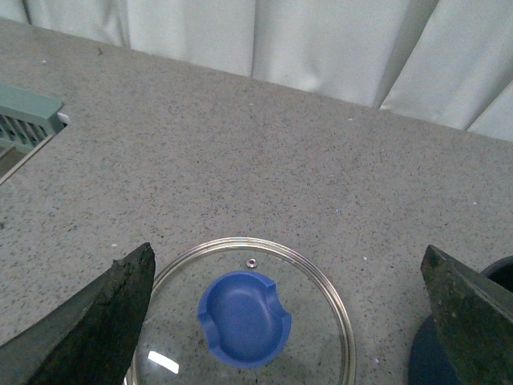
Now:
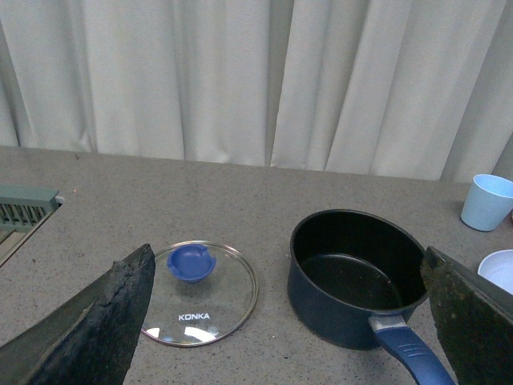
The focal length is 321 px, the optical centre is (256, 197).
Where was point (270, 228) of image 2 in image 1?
[377, 228]
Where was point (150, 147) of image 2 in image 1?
[203, 51]
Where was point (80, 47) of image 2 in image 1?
out of view
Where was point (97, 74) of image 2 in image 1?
out of view
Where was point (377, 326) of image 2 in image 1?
out of view
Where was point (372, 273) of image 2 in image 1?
out of view
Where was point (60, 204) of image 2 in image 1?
[65, 124]
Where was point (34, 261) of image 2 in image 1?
[2, 226]
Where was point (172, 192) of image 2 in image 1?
[227, 131]
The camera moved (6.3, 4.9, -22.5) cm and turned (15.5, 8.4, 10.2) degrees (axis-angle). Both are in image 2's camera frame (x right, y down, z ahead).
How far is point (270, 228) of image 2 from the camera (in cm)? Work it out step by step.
Same point in image 1: (377, 228)
Lens distortion: small
Without the rotation = (377, 228) rotated by (-15.5, -8.4, -10.2) degrees = (342, 298)
Shift in x = 342 - 270 = 72 px
Pixels from centre = 342 - 256 = 86 px
Depth = (focal length · move right - pixels from centre · move ahead) / shift = (321 · 6.3 - 86 · (-22.5)) / 72 = (2022.3 - (-1935)) / 72 = 3957.3 / 72 = 55.0 cm
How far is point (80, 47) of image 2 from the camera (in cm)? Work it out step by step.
Same point in image 1: out of view, so can't triangulate
Depth ≈ 61.4 cm
